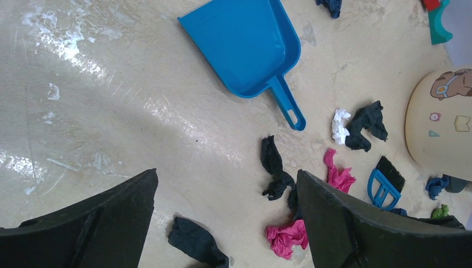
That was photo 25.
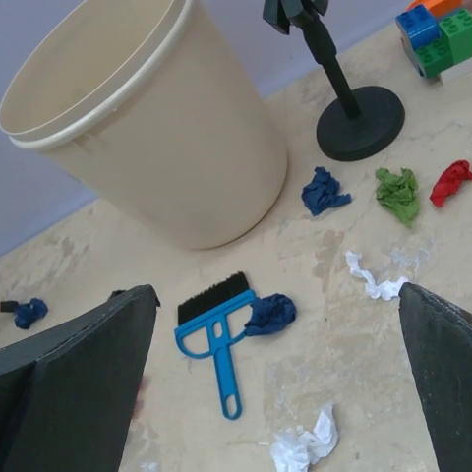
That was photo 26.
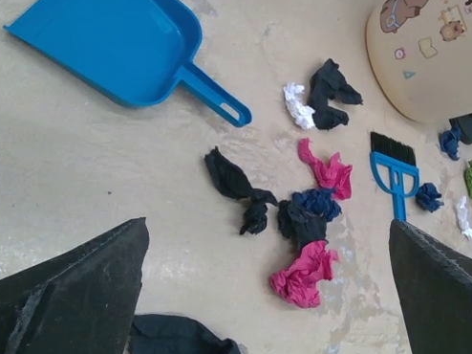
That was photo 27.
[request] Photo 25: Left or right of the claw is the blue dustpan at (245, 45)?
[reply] right
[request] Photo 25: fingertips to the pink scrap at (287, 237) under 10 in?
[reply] Yes
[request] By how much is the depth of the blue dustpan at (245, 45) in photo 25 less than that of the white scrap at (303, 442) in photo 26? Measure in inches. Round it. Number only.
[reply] 3
